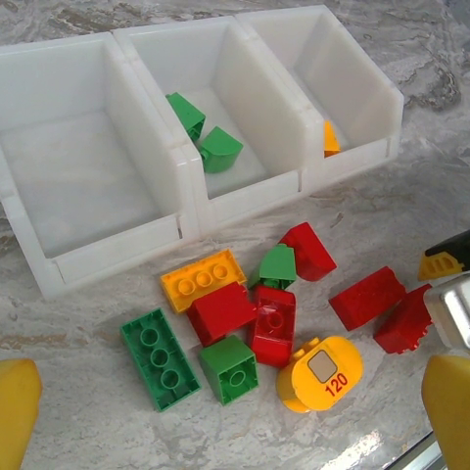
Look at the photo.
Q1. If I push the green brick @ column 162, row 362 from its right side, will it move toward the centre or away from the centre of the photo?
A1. Away from the centre

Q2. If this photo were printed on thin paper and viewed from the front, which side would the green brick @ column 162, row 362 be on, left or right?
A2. Left

